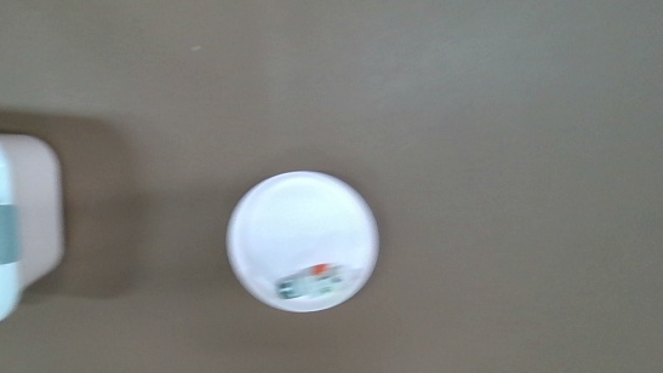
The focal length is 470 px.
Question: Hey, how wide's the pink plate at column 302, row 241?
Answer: Best guess: 19.3 centimetres.

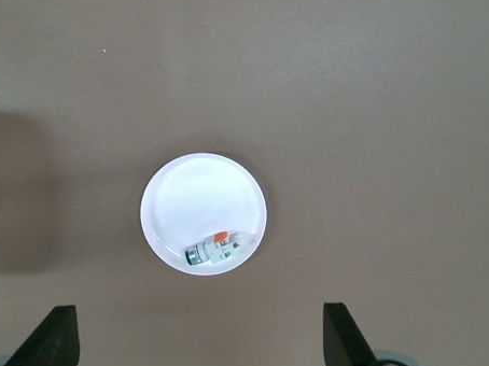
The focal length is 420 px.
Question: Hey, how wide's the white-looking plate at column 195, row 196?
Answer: Best guess: 18.5 centimetres.

